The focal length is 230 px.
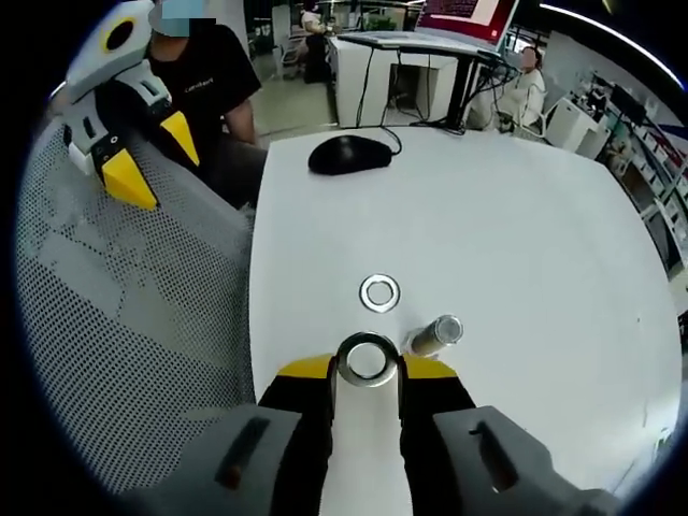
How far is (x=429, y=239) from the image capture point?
0.23 meters

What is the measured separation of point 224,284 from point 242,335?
0.184 ft

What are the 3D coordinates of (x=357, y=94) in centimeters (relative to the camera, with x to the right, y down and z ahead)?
(0.3, -134.5, 153.5)

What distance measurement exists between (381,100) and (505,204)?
1.76 m

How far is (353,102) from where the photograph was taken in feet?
5.26

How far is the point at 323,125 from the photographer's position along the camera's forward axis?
181.9 cm

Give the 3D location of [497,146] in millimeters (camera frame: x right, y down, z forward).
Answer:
(278, -218, 350)

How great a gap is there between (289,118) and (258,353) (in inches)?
93.54

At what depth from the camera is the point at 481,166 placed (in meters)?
0.31

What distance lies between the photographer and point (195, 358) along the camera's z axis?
0.14 m

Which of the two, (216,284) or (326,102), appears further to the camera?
(326,102)

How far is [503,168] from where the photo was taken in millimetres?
310

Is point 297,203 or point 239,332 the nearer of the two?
point 239,332

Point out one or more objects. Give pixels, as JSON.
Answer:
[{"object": "washer", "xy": [367, 358]}]

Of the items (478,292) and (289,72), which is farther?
(289,72)

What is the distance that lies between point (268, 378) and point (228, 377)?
1.95 inches

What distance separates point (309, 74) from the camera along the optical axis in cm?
242.1

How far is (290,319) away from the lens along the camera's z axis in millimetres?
189
